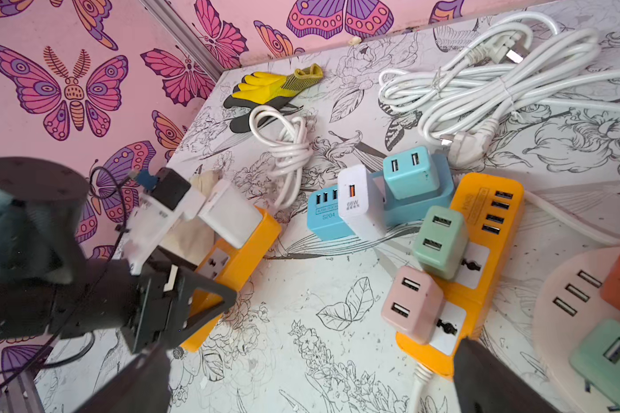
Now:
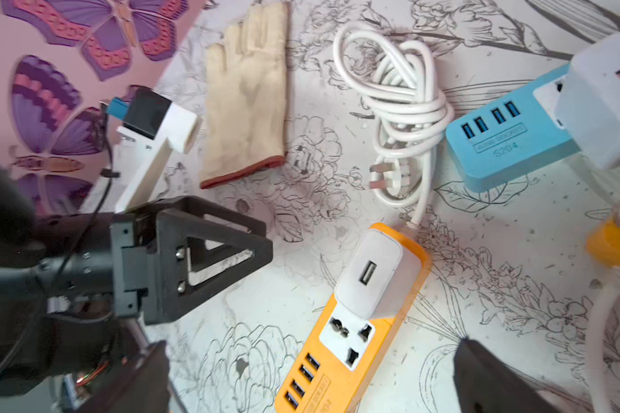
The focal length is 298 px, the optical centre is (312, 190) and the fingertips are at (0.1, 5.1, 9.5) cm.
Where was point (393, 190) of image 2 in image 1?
[288, 319]
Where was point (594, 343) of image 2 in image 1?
out of view
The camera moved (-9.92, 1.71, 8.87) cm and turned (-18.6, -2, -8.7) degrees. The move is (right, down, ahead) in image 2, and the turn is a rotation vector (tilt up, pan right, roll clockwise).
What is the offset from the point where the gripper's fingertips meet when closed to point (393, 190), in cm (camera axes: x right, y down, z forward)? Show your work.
In image 1: (288, 319)
Lens distortion: small
Corrected for the turn = (288, 319) rotated by (18.6, 2, 8.7) degrees = (289, 211)
Parallax in x = 289 - 393 = -104 px
Pixels from centre = 289 - 312 = -23 px
Depth = (focal length · move right - pixels from centre · move ahead) / parallax = (298 · (-9.92) - (-23) · 8.87) / (-104) = (-2956.16 - (-204.01)) / (-104) = -2752.15 / (-104) = 26.5 cm
Right of the camera = (x - centre x) · depth / focal length = (393 - 312) · 26.5 / 298 = 7.2 cm
Down from the camera = (y - centre y) · depth / focal length = (190 - 190) · 26.5 / 298 = 0.0 cm
From the fingertips = (right, down, depth) - fingertips = (7.2, 0.0, 26.5) - (0.1, 5.1, 9.5) = (7.1, -5.1, 17.0) cm
Between the fingers? no
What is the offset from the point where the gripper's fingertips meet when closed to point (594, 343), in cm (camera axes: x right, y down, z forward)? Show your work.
In image 1: out of view, so can't triangulate
Depth by eye ≈ 16.7 cm
Right of the camera ≈ 15.8 cm
Down from the camera ≈ 8.0 cm
From the fingertips = (right, down, depth) - fingertips = (15.8, 8.0, 16.7) - (0.1, 5.1, 9.5) = (15.7, 2.9, 7.2) cm
Between the fingers? no
